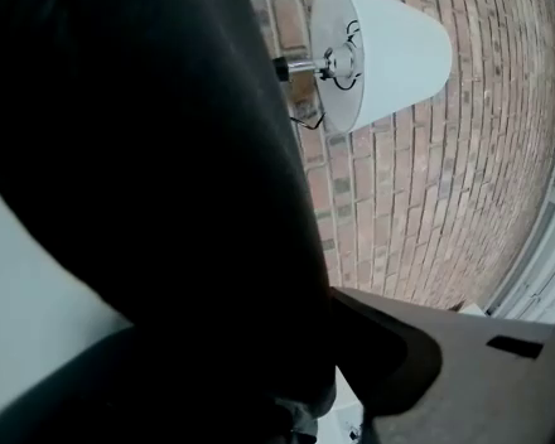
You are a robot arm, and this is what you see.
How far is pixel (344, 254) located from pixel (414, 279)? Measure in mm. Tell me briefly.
approx 438 millimeters
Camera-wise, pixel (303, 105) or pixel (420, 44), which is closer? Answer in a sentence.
I'd say pixel (420, 44).
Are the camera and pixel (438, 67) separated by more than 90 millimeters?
yes
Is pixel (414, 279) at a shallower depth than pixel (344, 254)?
no
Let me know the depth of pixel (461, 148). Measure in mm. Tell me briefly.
391 millimeters or so.
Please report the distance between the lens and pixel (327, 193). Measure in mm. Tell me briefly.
460 millimeters from the camera.
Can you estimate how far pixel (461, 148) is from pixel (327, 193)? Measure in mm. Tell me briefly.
Approximately 455 millimeters.
